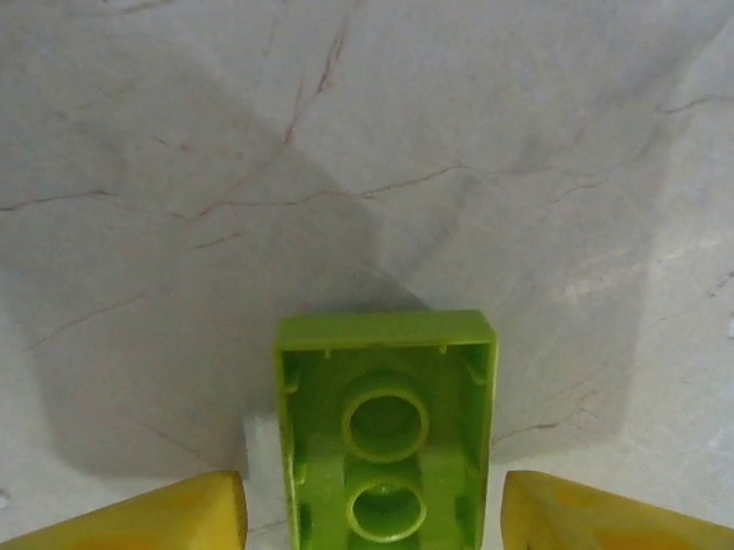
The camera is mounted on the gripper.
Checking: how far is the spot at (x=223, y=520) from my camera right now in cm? 8.0 centimetres
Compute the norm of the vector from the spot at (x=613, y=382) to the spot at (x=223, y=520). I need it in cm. 6.9 centimetres
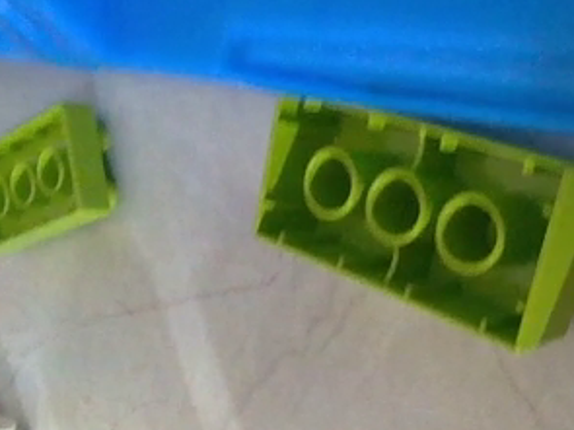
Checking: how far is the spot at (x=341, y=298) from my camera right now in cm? 17.4 centimetres
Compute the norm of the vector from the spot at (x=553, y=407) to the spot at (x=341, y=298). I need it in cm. 5.6 centimetres
